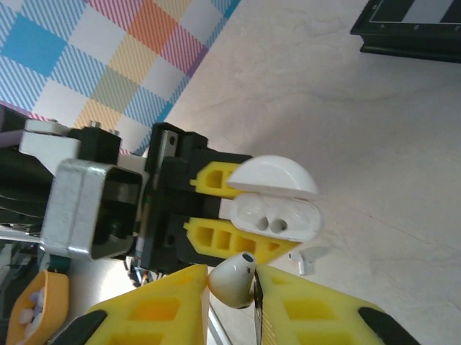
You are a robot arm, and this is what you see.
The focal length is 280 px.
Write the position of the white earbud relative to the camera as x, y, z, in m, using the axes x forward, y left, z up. [0.083, -0.003, -0.031]
